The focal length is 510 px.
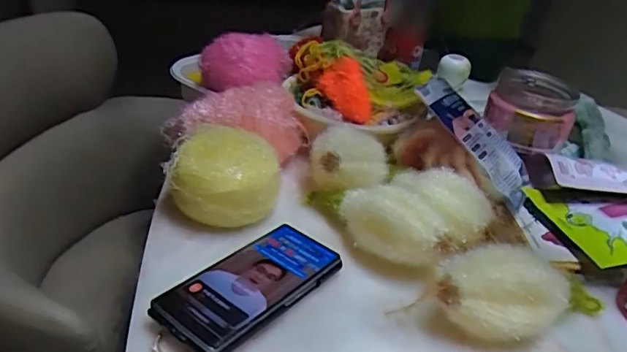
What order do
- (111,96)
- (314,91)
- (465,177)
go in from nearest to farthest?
(465,177)
(314,91)
(111,96)

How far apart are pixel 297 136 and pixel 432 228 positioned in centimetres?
22.1

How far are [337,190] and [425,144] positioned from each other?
13.6 centimetres

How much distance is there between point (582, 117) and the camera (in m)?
0.73

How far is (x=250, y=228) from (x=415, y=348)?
0.682 feet

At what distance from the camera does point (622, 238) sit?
522 millimetres

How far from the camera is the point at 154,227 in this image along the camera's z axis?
52.4 cm

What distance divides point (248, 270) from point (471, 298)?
185mm

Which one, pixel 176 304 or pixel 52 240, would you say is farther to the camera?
pixel 52 240

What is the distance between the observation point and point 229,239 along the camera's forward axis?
0.49 metres

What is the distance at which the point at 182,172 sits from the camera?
504 millimetres

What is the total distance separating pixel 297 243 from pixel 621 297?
0.31m

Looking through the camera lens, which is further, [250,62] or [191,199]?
[250,62]

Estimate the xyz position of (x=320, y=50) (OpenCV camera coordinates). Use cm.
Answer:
(1.0, -17.4, 70.4)

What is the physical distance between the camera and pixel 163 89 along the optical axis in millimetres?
1012

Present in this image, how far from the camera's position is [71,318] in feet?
1.81

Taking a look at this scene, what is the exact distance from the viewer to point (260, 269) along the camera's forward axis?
1.458 feet

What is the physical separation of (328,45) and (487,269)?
0.41m

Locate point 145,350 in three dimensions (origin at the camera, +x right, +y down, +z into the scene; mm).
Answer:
(-129, 134, 390)

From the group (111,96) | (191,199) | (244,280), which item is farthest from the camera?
(111,96)

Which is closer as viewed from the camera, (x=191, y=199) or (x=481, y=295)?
(x=481, y=295)

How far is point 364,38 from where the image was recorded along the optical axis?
3.133 ft

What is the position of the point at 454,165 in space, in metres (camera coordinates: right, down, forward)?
(0.157, -0.012, 0.566)
